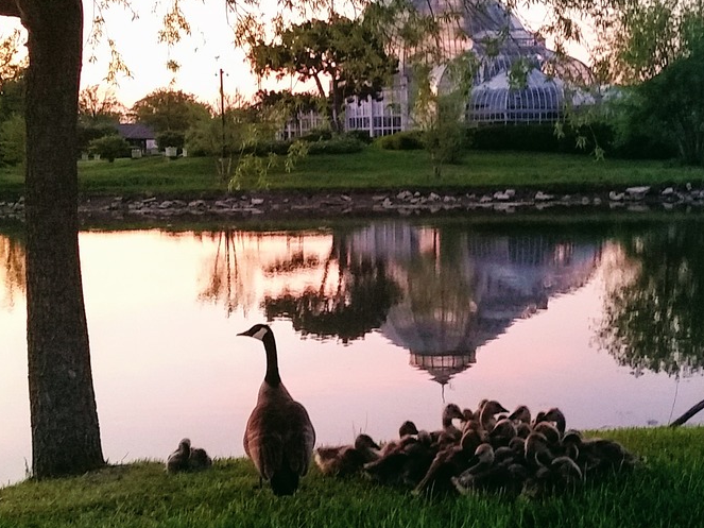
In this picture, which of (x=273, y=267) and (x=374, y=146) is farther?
(x=374, y=146)

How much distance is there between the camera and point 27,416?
11.9 metres

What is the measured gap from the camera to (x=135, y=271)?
2586cm

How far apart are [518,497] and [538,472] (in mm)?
201

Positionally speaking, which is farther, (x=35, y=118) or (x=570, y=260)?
(x=570, y=260)

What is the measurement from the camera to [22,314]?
19643mm

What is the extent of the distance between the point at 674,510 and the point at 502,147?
199ft

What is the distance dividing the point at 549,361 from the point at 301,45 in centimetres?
657

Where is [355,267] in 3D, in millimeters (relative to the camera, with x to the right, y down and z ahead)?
(105, 84, 25785)

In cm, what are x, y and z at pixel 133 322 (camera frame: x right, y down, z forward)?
(-406, 109, 1825)

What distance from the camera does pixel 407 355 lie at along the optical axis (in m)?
14.3

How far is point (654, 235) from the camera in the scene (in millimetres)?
31040

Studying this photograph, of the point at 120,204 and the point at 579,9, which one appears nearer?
the point at 579,9

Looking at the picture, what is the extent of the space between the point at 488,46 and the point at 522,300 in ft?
40.2

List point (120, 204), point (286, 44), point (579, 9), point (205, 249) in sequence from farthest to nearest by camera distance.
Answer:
point (120, 204) > point (205, 249) > point (286, 44) > point (579, 9)

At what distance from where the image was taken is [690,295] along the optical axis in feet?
61.5

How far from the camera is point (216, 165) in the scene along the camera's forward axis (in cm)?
5717

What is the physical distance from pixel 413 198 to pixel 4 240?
19.8 meters

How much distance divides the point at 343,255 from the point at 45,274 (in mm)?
21063

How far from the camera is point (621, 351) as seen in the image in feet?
45.9

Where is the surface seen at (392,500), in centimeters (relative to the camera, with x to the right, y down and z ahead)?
(24, 137, 551)

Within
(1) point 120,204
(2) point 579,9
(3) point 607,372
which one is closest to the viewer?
(2) point 579,9

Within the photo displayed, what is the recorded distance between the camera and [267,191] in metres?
49.6
